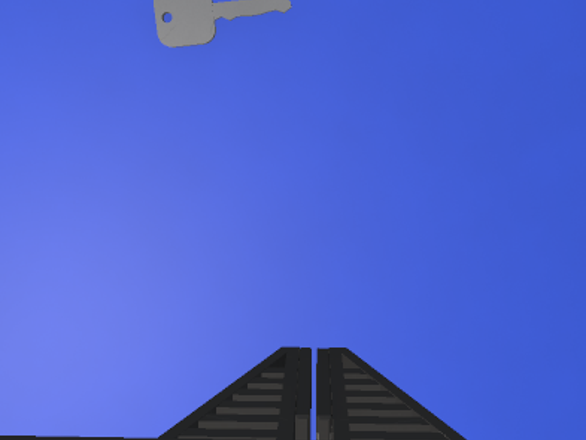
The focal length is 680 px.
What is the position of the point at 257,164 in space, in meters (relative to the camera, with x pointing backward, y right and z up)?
(-0.274, -0.014, 0.022)

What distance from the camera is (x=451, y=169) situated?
27.1cm

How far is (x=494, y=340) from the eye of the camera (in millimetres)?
284

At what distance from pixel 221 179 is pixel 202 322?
62mm

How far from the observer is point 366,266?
11.02 inches

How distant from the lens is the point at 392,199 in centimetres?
27.4

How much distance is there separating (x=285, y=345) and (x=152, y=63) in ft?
0.418

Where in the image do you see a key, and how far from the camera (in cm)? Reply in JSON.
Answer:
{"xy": [203, 12], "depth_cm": 26.0}

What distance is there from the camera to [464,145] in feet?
0.884

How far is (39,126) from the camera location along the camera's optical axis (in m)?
0.274

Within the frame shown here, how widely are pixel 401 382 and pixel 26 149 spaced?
183 millimetres

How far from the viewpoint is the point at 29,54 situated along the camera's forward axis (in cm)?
26.8

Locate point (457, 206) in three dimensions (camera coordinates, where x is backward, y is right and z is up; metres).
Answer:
(-0.274, 0.066, 0.005)

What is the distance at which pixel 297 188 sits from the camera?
0.902 ft
